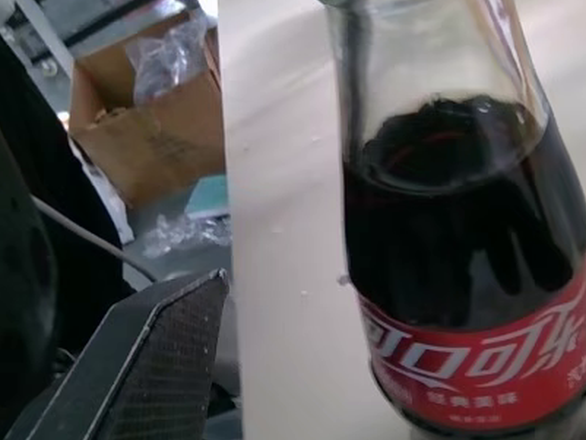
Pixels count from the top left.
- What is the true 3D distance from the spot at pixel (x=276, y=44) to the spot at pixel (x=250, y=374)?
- ~304 mm
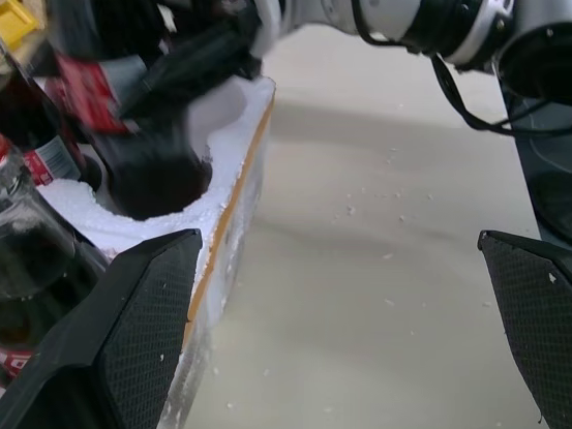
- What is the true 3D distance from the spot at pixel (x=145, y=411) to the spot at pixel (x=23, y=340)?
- ~96 mm
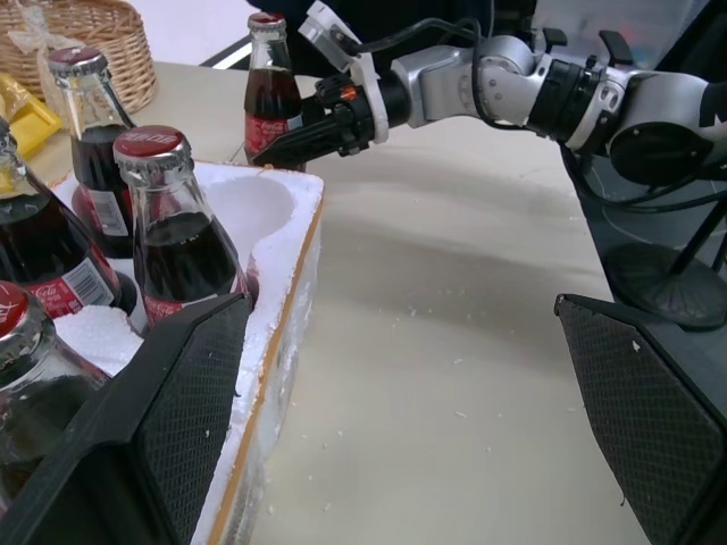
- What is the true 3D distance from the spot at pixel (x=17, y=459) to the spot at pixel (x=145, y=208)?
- ~99 mm
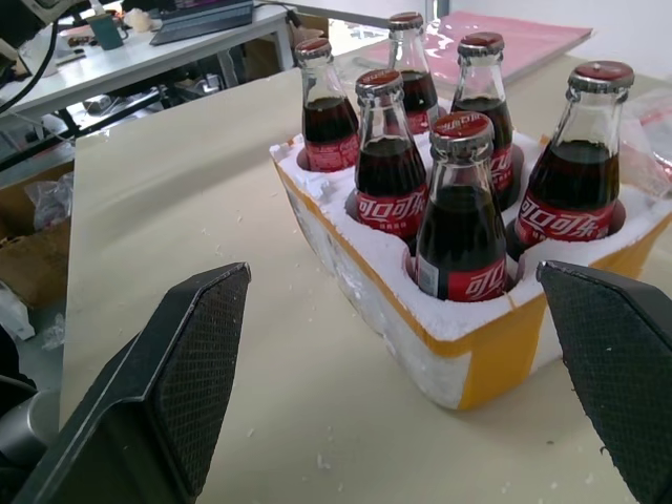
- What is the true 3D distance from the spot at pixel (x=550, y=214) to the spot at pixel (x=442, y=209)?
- ~76 mm
